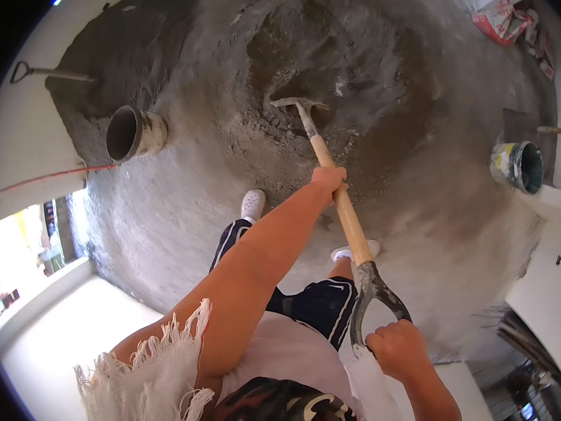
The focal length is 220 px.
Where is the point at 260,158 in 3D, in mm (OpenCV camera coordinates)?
(-99, -255, 1039)

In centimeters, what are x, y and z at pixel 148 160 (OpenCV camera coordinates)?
(-87.7, -33.6, 120.3)

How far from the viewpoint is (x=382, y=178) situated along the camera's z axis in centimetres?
100.4

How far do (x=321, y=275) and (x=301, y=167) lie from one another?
668 millimetres

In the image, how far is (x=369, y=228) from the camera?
3.696 feet

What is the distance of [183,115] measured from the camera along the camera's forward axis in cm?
111.4

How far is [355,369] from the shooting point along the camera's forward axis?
15.6 cm

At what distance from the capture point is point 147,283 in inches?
59.88

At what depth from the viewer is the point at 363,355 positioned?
0.168 metres

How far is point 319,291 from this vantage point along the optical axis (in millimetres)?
667

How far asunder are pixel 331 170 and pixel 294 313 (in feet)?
1.266

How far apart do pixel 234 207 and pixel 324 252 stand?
0.569m

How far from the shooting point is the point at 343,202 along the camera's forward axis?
45.2 cm

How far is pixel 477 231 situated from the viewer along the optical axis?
38.86 inches

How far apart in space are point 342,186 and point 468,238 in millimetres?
1232

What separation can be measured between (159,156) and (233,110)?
591mm

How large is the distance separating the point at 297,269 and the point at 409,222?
0.712m

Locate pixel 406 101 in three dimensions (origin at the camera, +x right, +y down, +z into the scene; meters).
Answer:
(0.568, -0.521, 0.786)
